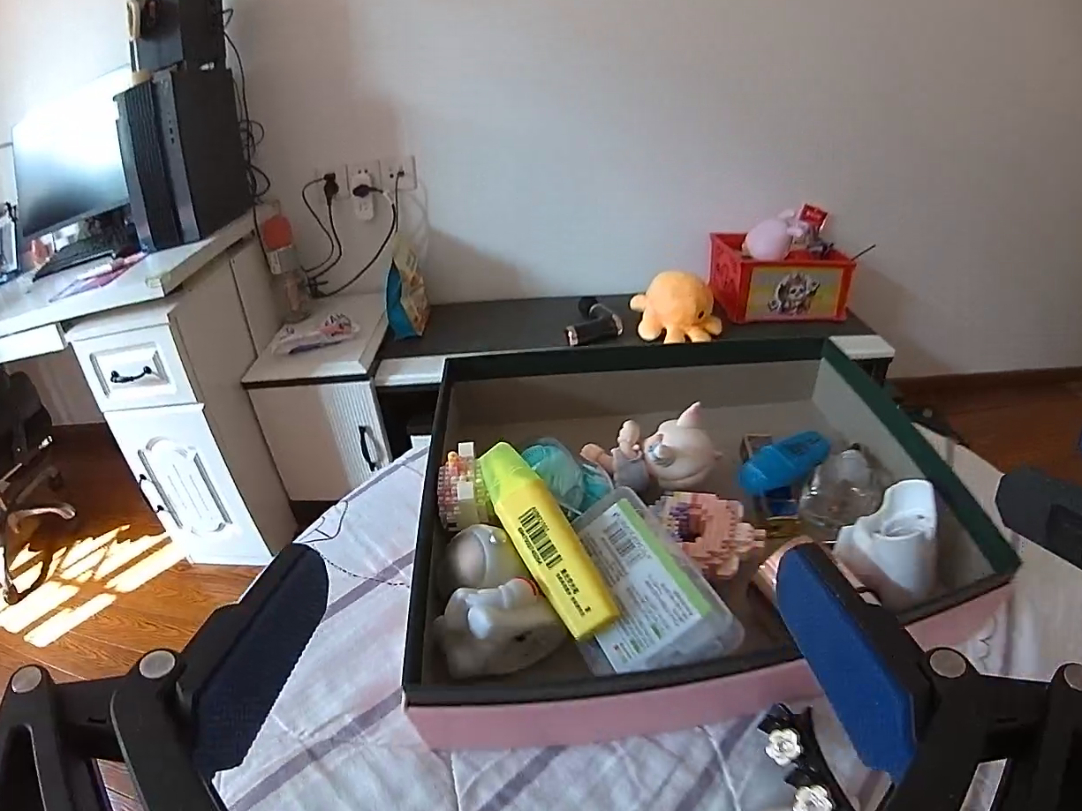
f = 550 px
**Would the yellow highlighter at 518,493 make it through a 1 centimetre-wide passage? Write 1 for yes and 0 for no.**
0

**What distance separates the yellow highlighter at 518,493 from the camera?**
23.8 centimetres

